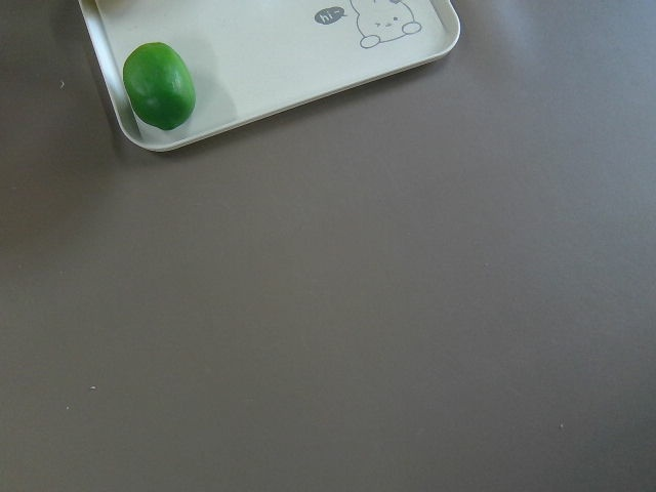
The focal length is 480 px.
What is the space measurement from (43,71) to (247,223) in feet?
0.737

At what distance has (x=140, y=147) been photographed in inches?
15.63

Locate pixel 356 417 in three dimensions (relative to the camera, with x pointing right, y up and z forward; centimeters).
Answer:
(2.1, -12.6, 35.6)

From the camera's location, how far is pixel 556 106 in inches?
16.73

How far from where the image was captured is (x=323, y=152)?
404 millimetres

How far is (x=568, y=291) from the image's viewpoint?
38.7cm

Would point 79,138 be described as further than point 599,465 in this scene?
Yes

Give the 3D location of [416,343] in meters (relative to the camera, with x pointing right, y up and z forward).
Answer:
(0.069, -0.074, 0.371)

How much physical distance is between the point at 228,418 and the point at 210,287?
9.9 cm

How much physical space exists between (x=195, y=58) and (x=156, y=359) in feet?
0.840

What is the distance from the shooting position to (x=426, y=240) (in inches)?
15.38

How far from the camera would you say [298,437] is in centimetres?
35.1

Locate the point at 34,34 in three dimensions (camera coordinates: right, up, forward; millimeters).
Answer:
(-259, 189, 417)

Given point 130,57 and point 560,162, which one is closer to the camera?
point 130,57

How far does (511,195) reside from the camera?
1.323ft

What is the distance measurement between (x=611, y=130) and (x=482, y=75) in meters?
0.124

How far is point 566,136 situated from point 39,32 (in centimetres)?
47.3

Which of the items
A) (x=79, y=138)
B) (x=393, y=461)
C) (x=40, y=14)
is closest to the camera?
(x=393, y=461)

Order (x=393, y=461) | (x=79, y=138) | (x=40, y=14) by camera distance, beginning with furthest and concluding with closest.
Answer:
(x=40, y=14) → (x=79, y=138) → (x=393, y=461)

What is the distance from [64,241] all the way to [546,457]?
0.407m

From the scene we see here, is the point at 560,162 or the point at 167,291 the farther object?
the point at 560,162

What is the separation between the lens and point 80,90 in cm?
40.6

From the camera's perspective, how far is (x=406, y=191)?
0.400m
